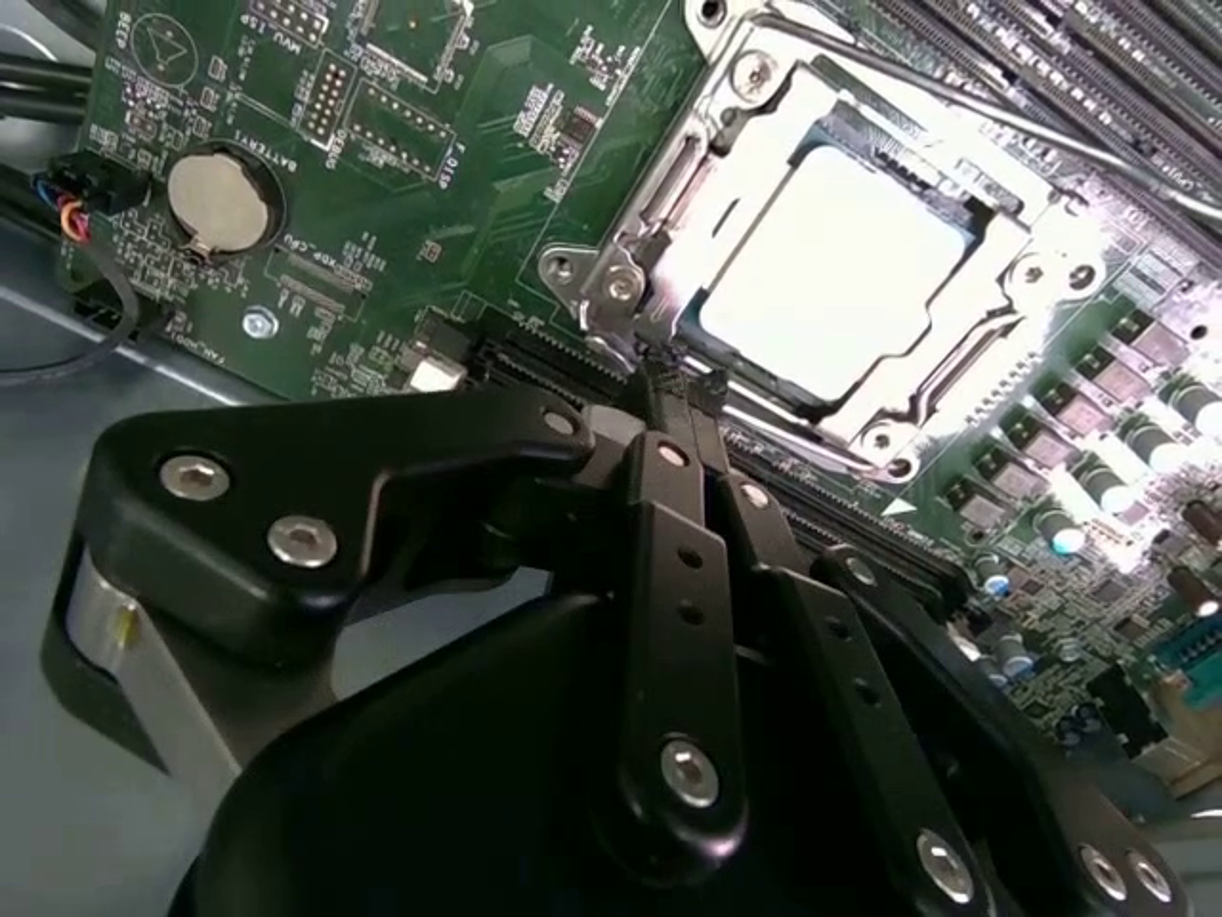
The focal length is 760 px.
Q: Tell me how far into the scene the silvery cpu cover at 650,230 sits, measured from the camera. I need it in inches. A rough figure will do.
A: I'd say 6 in.
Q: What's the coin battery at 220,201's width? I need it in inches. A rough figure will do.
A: Maybe 1 in.
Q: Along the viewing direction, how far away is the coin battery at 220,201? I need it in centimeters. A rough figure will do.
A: About 15 cm.
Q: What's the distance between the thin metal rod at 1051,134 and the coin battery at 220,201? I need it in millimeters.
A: Best guess: 162 mm.
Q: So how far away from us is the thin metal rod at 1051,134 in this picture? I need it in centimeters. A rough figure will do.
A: Roughly 14 cm from the viewpoint.
